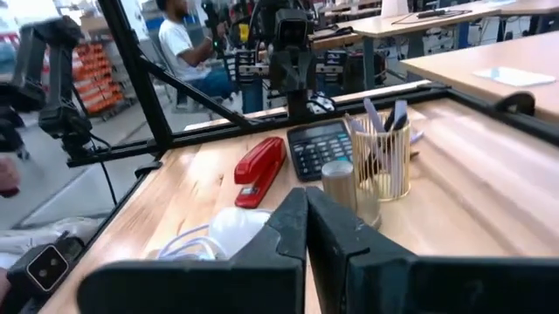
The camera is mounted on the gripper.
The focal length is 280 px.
<question>the camera and the spot at (327,100) more than 49 cm apart?
A: No B: Yes</question>
<answer>B</answer>
<question>Report the depth value at the spot at (69,180).
A: 266.1 cm B: 564.6 cm</question>
<answer>A</answer>
<question>For this image, is the camera closer to the spot at (12,102) or not, when compared with the spot at (79,79)?
A: Yes B: No</question>
<answer>A</answer>
